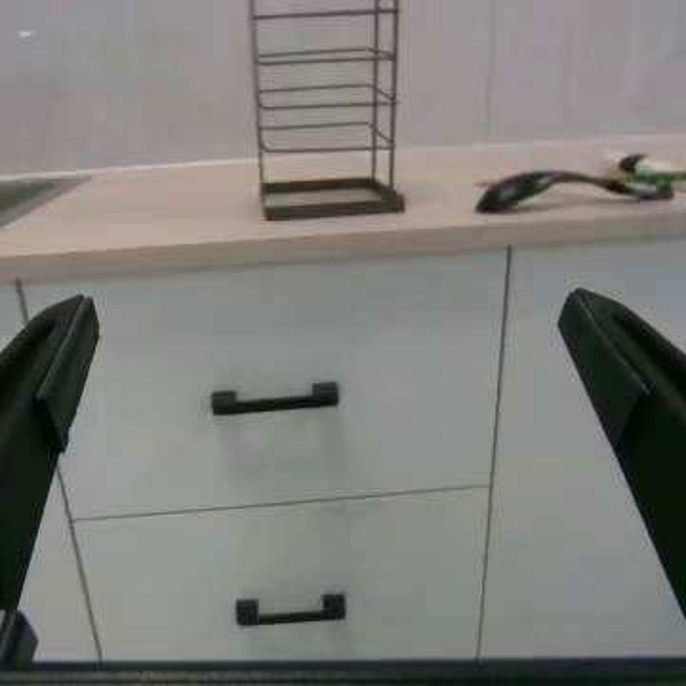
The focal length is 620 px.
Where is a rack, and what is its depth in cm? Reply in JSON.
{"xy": [347, 105], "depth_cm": 98.2}
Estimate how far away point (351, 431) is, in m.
0.522
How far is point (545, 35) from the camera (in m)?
0.997
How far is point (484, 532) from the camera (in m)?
0.572
